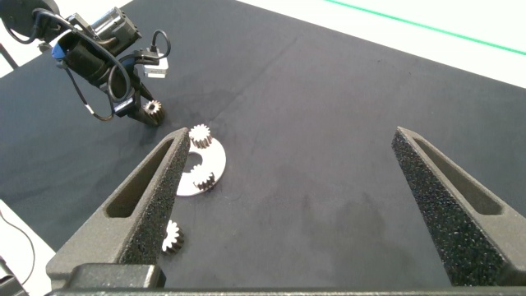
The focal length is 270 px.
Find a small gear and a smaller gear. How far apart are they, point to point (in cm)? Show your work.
Small gear: pixel (200, 132), depth ≈ 53.0 cm
Smaller gear: pixel (203, 177), depth ≈ 47.1 cm
Offset in the image plane ≈ 8.4 cm
Depth offset = 53.0 − 47.1 = 5.9 cm
Straight-line distance = √(offset in the image plane² + depth offset²) = √(8.4² + 5.9²) = 10.3 cm
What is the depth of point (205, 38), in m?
0.77
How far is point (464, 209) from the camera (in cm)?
7.9
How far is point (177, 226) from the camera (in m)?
0.46
